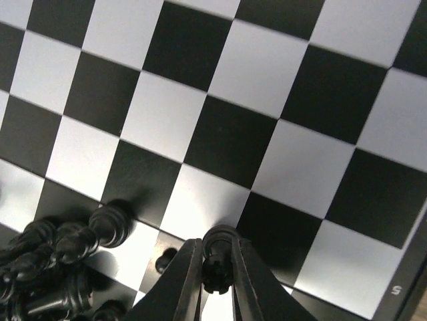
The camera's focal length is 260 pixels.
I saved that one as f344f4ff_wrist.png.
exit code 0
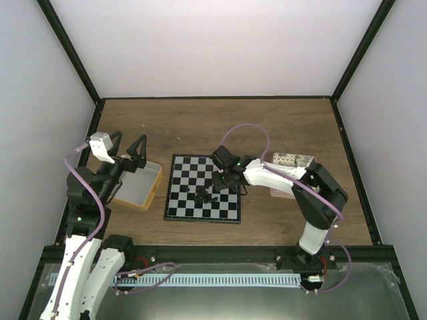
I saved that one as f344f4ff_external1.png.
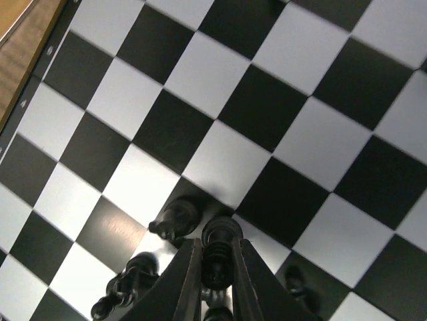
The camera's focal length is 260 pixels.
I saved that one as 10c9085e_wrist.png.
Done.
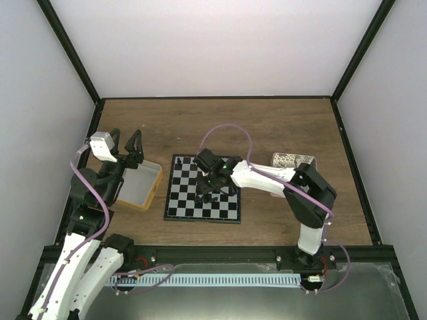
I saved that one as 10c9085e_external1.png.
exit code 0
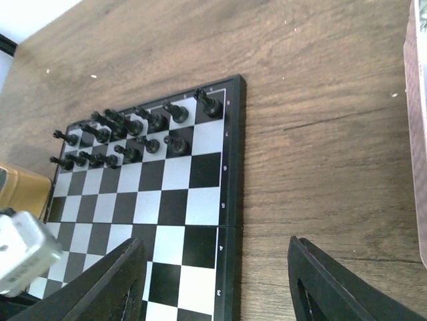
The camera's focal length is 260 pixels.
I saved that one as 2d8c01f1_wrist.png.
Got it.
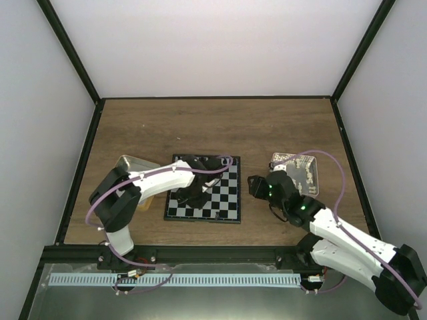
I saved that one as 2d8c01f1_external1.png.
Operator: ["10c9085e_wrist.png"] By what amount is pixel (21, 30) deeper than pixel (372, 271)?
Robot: The offset in depth of pixel (21, 30) relative to pixel (372, 271) is 4.8 cm.
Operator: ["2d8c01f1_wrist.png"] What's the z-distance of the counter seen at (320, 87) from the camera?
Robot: The camera's distance to the counter seen at (320, 87) comes out to 21.9 cm.
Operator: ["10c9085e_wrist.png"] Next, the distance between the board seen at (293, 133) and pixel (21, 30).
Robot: From the board seen at (293, 133) to pixel (21, 30) it is 17.8 cm.
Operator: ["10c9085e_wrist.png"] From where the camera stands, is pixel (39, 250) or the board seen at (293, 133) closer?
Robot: Between pixel (39, 250) and the board seen at (293, 133), the lens is nearest to the board seen at (293, 133).
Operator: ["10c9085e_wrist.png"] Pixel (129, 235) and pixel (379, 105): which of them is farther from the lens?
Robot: Comparing pixel (379, 105) and pixel (129, 235), the more distant object is pixel (129, 235).
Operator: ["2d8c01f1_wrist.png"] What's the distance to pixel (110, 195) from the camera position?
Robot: The estimated depth of pixel (110, 195) from the camera is 28.6 cm.
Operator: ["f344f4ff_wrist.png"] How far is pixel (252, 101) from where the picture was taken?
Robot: Seen from the camera, pixel (252, 101) lies at a depth of 10.7 cm.
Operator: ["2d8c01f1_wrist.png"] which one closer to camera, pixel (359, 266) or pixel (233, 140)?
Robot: Of pixel (359, 266) and pixel (233, 140), the lower depth value goes to pixel (359, 266).
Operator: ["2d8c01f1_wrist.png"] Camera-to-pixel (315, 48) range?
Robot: Measured from the camera, pixel (315, 48) is 23.3 cm away.
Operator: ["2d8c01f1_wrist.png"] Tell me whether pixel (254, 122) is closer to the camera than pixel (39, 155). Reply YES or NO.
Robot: YES
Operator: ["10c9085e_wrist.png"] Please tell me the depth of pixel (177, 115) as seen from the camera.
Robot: Pixel (177, 115) is at a depth of 12.9 cm.
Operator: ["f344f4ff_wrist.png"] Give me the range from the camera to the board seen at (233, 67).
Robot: The distance from the camera to the board seen at (233, 67) is 10.7 cm.
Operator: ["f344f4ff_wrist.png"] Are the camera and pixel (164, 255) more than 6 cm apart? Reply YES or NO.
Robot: YES
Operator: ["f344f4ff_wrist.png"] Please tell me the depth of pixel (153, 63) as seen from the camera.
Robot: The camera is separated from pixel (153, 63) by 11.3 cm.
